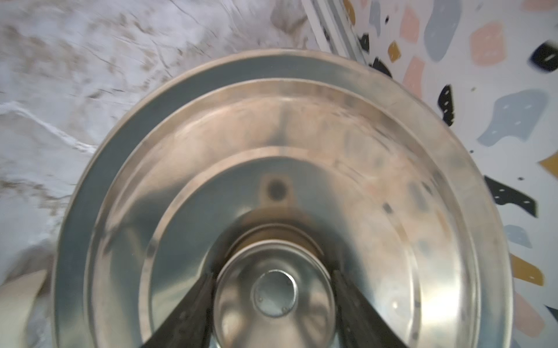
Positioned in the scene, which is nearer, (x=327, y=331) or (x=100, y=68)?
(x=327, y=331)

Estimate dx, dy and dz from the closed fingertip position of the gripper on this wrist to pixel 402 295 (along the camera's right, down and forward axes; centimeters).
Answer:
(6.6, 0.9, 0.6)

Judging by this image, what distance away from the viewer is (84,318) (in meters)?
0.12

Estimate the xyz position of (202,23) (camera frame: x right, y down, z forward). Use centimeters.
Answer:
(-9.7, -18.5, 26.0)

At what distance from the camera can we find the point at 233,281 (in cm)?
8.3

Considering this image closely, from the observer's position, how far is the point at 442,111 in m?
0.22

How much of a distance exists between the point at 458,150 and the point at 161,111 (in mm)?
166

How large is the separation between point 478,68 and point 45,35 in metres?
0.51

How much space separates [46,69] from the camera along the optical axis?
26.2cm

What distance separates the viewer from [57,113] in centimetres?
26.2

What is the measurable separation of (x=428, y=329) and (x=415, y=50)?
252mm

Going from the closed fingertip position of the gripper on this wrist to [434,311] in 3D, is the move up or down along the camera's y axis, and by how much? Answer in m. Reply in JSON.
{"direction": "down", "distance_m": 0.017}

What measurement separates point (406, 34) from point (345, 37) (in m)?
0.08

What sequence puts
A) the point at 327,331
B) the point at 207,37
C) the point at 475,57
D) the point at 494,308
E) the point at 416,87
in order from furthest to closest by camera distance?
the point at 207,37 > the point at 416,87 > the point at 475,57 > the point at 494,308 > the point at 327,331

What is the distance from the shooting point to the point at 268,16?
10.20 inches

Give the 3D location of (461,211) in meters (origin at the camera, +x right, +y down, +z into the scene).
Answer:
(0.100, 0.019, 0.104)

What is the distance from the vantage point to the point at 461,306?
102 mm

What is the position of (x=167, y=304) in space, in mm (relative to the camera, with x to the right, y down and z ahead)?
(-58, 67, 106)

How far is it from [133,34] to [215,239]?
0.30 metres

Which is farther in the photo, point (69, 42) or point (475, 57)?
point (69, 42)

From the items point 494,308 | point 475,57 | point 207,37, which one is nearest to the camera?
point 494,308

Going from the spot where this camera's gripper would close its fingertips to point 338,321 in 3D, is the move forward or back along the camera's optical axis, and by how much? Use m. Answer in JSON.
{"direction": "back", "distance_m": 0.027}

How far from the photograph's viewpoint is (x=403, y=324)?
0.10 metres

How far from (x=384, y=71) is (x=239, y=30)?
0.21m

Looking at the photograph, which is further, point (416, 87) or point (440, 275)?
point (416, 87)

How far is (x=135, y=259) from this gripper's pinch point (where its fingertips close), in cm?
8.3

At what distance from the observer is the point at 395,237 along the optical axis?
10.4cm
